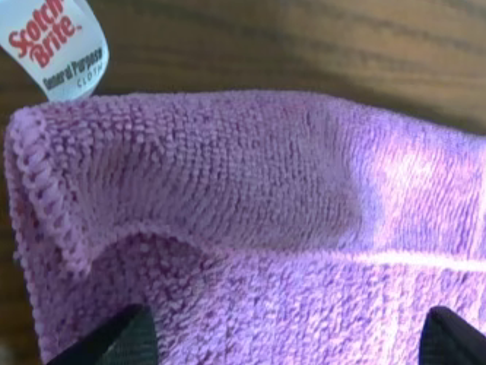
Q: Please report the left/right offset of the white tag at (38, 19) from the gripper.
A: Left 0.051m
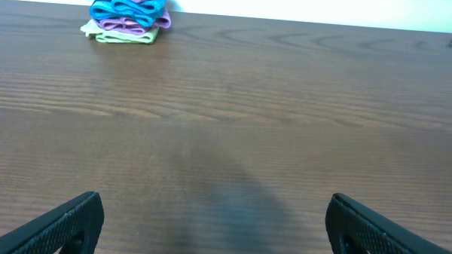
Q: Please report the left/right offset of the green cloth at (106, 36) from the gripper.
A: Left 0.189m
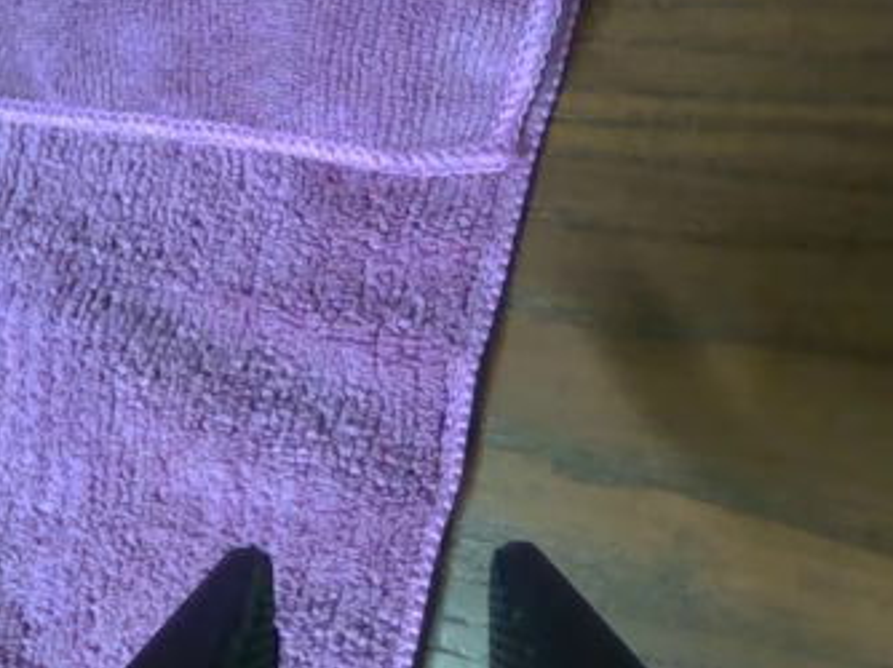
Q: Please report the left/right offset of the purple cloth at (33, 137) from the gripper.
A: Left 0.076m
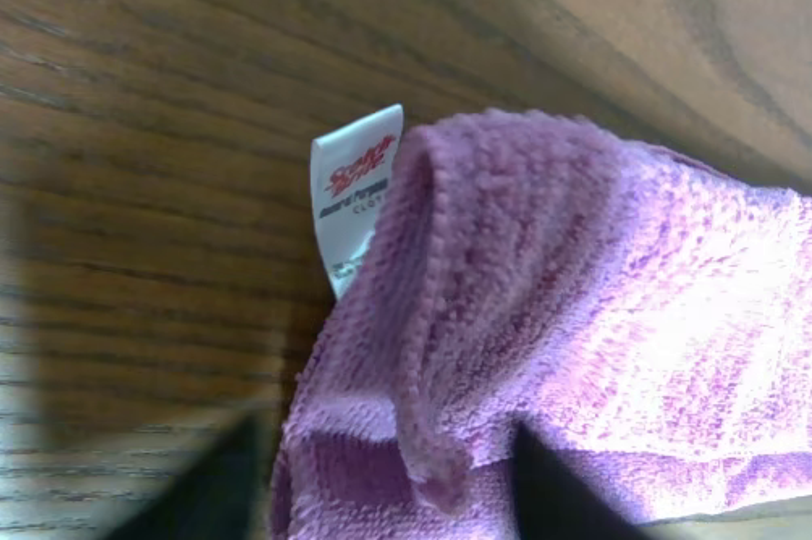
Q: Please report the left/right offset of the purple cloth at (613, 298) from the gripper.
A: Right 0.056m
